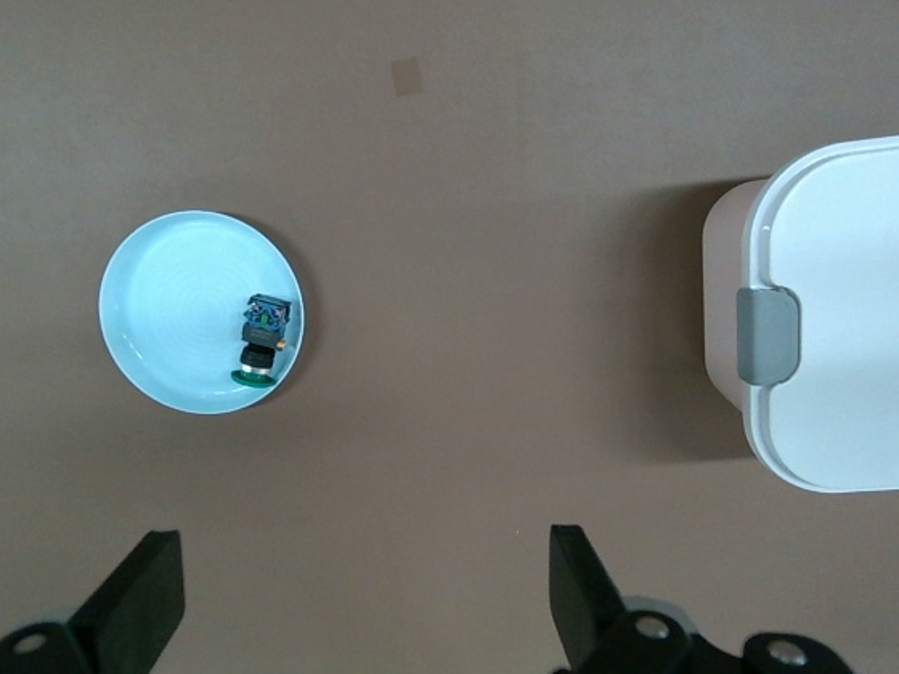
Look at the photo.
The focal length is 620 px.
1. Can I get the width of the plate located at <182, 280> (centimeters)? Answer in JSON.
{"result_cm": 18.3}
